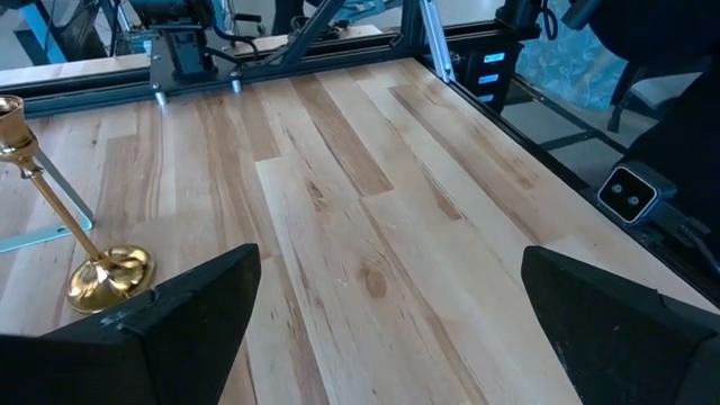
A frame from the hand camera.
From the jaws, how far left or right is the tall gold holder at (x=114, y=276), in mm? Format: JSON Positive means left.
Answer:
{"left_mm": 216}
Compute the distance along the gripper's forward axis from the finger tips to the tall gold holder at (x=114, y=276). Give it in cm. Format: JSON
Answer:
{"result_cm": 16.3}
